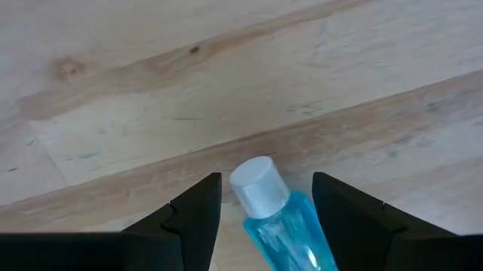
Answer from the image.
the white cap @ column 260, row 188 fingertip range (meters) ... 0.008
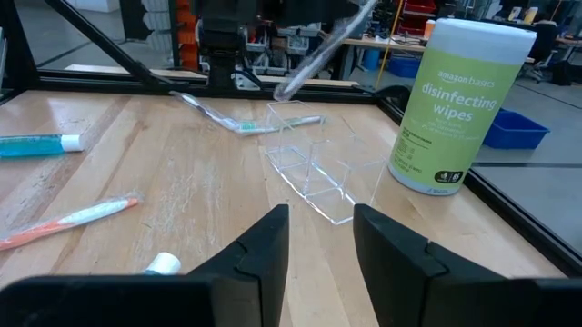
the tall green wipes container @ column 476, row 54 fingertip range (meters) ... 0.303
